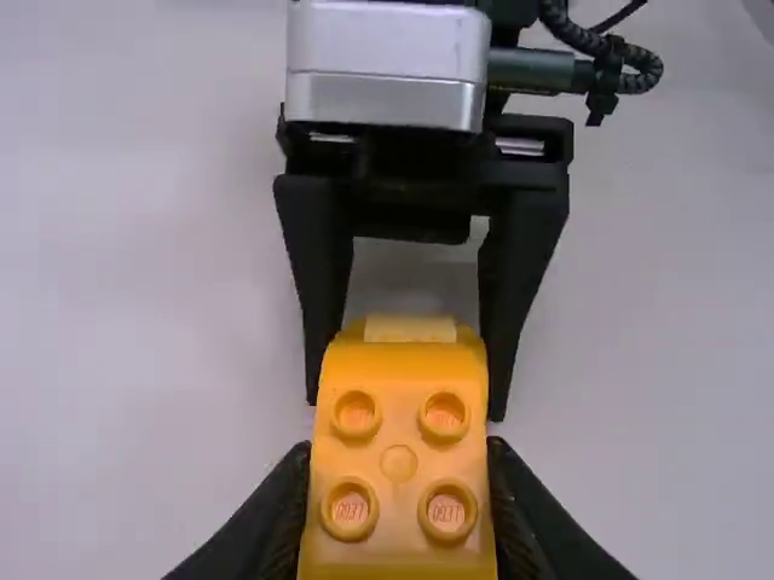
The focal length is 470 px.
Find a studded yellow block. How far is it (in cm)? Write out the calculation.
Pixel: (399, 510)
Endpoints: (312, 448), (485, 448)
Span in the image = 485 − 312 = 173 px
Physical span ≈ 3.1 cm
Depth = focal length × physical span / span in the image = 470 × 3.1 / 173 = 8.4 cm
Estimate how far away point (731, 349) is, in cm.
20.2
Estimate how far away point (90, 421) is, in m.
0.18
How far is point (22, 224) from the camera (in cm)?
24.4
